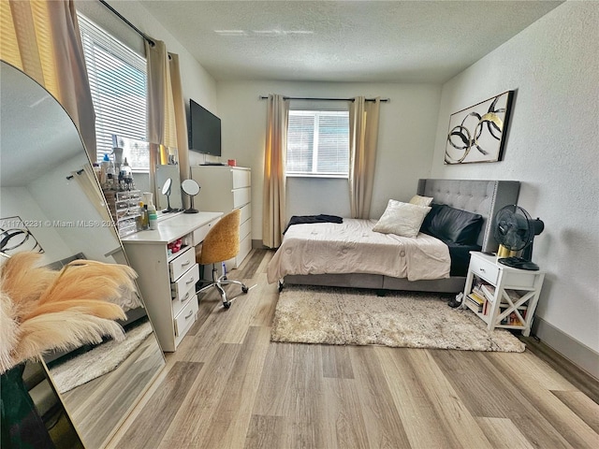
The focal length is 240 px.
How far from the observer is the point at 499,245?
203 centimetres

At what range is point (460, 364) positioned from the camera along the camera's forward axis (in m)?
1.57

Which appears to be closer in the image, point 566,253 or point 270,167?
point 566,253

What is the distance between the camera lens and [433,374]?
148cm

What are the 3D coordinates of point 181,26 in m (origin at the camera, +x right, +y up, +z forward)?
(-1.10, 1.85, 2.23)

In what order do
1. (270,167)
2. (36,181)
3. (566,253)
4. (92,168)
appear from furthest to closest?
1. (270,167)
2. (566,253)
3. (92,168)
4. (36,181)

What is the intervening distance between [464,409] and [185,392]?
1.50 m

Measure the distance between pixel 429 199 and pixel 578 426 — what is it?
2336 millimetres

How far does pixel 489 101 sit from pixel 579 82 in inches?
35.5

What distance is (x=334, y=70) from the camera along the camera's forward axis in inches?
122

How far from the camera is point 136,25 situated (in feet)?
6.22

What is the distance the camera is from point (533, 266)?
1.78 meters

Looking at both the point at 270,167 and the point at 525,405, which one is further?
the point at 270,167

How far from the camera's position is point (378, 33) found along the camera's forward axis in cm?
224

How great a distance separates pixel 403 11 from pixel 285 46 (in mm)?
1160

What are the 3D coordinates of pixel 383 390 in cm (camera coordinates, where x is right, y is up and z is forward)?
(48, -95, 136)

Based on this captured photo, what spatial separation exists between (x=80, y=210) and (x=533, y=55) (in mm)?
3484

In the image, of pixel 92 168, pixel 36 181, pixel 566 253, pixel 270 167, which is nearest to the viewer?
pixel 36 181

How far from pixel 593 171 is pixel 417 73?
7.50 feet

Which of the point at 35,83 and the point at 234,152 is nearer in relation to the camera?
the point at 35,83

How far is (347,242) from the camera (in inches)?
92.9

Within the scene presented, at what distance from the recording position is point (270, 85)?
3539 mm

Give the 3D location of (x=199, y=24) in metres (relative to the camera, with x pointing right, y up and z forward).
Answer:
(-0.92, 1.84, 2.19)
